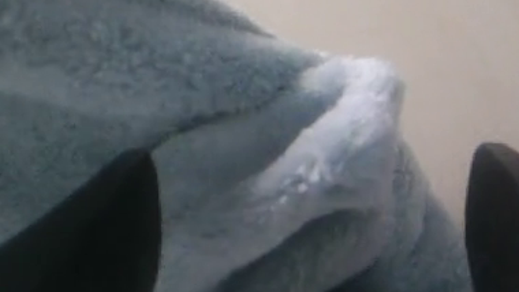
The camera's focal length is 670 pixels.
Measure how far the towel at <43, 51> is from the gripper's fingertips. I need it in mm. A rough figure will do. Answer: About 60 millimetres from the towel at <43, 51>.
